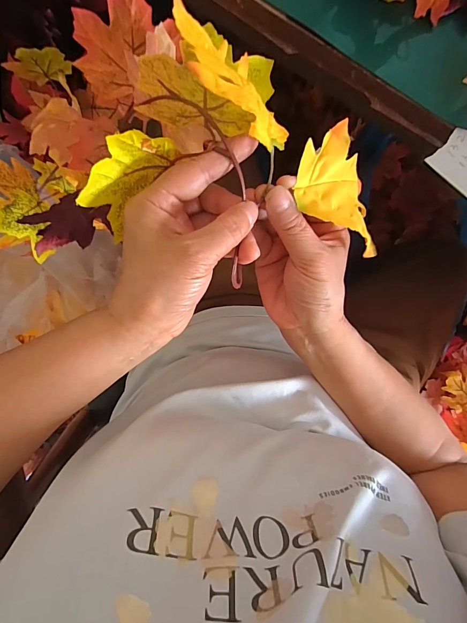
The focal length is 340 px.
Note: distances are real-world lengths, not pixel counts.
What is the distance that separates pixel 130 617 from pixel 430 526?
20.2 cm

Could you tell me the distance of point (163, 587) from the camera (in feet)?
0.54

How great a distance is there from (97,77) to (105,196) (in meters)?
0.15

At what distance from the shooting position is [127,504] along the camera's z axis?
188mm

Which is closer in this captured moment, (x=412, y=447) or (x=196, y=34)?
(x=196, y=34)

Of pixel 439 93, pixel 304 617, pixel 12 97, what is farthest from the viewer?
pixel 12 97

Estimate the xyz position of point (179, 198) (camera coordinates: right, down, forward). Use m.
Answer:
(-0.033, -0.070, 0.212)

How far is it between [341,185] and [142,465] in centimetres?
22.9

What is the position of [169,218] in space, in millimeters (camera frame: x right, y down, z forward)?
(-39, -57, 209)

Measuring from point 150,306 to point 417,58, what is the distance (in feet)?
1.11

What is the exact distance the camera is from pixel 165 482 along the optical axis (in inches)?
7.92

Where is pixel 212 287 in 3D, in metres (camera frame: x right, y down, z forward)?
(-0.027, -0.030, 0.430)

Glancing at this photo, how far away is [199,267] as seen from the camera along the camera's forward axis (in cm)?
19.9

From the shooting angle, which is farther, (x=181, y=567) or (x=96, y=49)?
(x=96, y=49)

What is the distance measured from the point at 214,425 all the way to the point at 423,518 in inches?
6.09

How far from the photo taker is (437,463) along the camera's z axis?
306 mm

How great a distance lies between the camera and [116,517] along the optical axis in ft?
0.60

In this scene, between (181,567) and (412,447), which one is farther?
(412,447)

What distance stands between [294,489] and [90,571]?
4.89 inches

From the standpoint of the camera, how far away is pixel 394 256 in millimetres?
631

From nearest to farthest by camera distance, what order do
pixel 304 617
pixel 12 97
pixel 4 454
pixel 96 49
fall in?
1. pixel 304 617
2. pixel 4 454
3. pixel 96 49
4. pixel 12 97

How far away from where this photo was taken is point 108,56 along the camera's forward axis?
28.6 centimetres

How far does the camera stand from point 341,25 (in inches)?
12.12
